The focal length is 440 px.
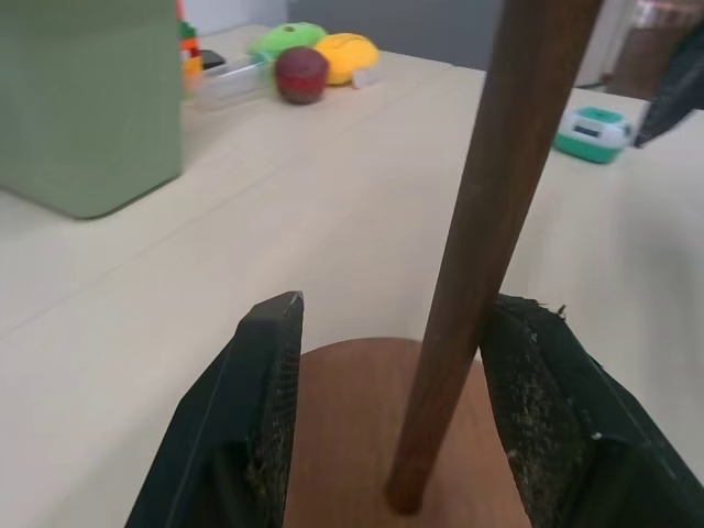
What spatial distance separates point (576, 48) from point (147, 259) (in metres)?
0.246

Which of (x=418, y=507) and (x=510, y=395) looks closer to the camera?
(x=510, y=395)

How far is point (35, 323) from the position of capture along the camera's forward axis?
0.212 meters

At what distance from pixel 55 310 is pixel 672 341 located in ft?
1.023

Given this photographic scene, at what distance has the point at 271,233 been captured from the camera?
0.275 meters

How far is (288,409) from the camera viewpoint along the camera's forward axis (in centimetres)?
7.5

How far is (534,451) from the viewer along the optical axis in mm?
70

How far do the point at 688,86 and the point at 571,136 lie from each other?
25.5 centimetres

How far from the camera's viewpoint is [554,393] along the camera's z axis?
0.064 m

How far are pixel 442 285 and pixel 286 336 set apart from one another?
1.21 inches

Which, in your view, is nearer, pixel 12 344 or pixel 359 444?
pixel 359 444

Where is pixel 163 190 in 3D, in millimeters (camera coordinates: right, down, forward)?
(-135, -54, 309)

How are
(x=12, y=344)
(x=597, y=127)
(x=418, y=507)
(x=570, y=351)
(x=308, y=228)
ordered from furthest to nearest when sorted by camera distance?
(x=597, y=127)
(x=308, y=228)
(x=12, y=344)
(x=418, y=507)
(x=570, y=351)

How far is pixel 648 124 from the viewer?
13.6 centimetres

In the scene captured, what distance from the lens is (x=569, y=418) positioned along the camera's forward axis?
0.200 ft

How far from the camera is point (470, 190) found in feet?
0.237

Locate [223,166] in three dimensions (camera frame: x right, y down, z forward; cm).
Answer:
(-10.1, -7.8, 33.9)

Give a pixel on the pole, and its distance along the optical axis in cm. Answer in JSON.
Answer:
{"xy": [484, 219], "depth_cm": 7.2}
